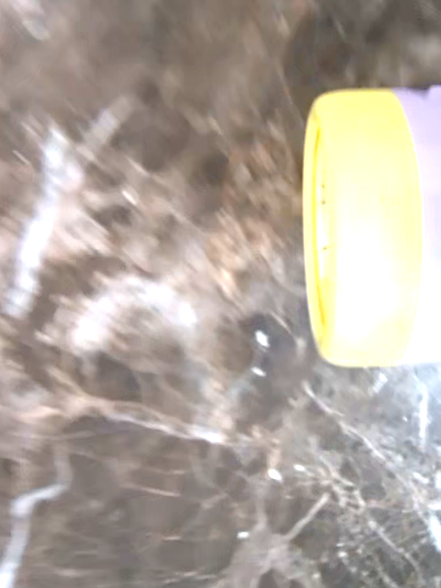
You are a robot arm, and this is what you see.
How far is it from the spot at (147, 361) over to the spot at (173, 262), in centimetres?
about 2.7 cm
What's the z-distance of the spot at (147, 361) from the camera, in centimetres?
about 12.7 cm
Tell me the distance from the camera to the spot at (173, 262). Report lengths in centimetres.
about 11.8 cm
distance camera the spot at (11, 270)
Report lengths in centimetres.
about 12.2 cm
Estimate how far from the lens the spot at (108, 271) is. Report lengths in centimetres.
about 12.0 cm
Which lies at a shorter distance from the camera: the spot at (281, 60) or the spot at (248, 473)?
the spot at (281, 60)
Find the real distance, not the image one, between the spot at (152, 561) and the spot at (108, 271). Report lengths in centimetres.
about 8.5 cm
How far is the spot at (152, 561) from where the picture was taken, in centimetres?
about 14.7 cm
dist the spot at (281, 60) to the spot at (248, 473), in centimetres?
about 11.0 cm
